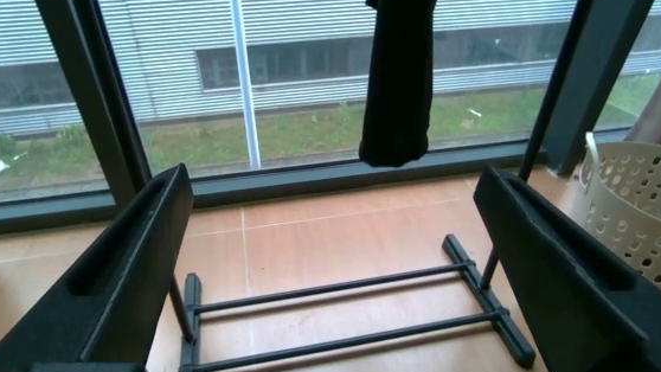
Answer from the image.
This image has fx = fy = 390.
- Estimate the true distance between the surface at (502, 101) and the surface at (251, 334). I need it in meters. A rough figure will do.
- 1.19m
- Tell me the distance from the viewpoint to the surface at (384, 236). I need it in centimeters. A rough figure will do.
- 128cm
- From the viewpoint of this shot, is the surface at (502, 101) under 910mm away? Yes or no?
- no
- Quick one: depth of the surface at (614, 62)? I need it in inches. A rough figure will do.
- 52in
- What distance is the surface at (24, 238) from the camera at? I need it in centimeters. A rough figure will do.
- 120cm
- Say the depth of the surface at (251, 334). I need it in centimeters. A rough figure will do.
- 94cm
